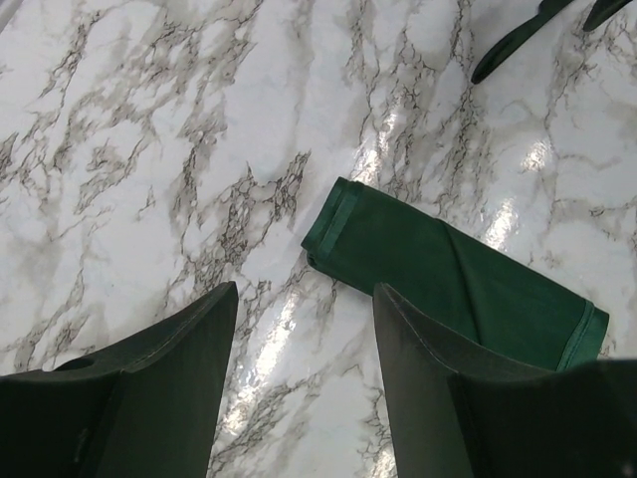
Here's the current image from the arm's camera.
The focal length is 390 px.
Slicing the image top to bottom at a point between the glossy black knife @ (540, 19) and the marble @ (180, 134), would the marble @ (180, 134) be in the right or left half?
left

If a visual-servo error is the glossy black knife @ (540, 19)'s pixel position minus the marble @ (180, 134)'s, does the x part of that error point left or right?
right

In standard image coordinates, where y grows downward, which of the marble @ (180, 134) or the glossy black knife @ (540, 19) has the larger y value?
the marble

